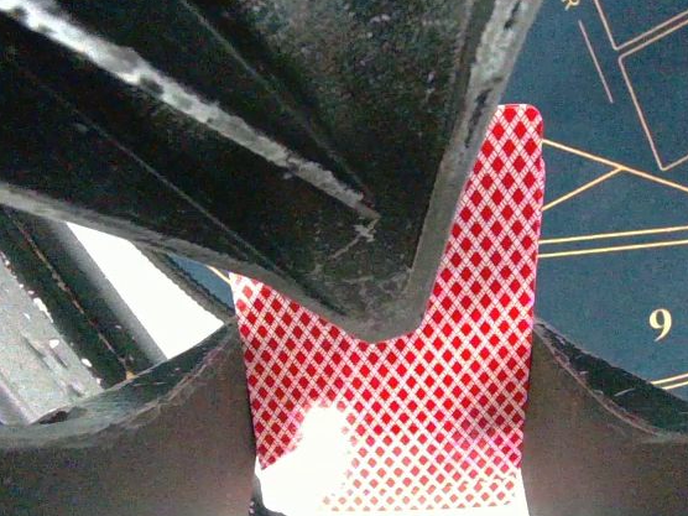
Query: I need to know if the surface at <97, 344> is closer than 0.2 m to the camera. (yes/no)
Result: No
Query: Between the surface at <317, 338> and the surface at <337, 441>, which is nearer the lens?
Result: surface at <337, 441>
Query: If you measured from the camera, would the surface at <387, 145> or the surface at <371, 309> be closer?
Result: surface at <387, 145>
Query: please estimate depth for the surface at <474, 218>
Answer in meters. Just the number.
Result: 0.102
Query: From where this photo was taken, how far away is the surface at <679, 104>? Answer in meters. Just the number.
Result: 0.241
